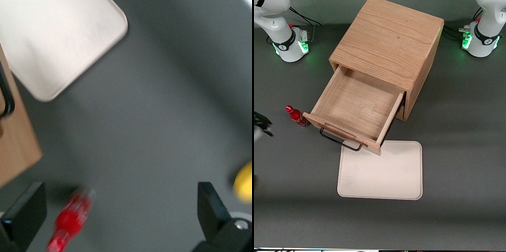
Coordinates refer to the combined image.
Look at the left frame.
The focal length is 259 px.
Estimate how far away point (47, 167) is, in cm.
59.7
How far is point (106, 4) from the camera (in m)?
0.58
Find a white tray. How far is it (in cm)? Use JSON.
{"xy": [52, 18], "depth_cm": 58.2}
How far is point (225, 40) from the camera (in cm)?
57.5
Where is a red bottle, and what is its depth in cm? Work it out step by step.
Pixel: (68, 222)
Endpoints: (57, 215), (80, 230)
Size in pixels = √((80 − 57)² + (230 − 215)²) = 27 px
Real size ≈ 5.3 cm
Depth = focal length × real size / size in pixels = 259 × 5.3 / 27 = 50.8 cm
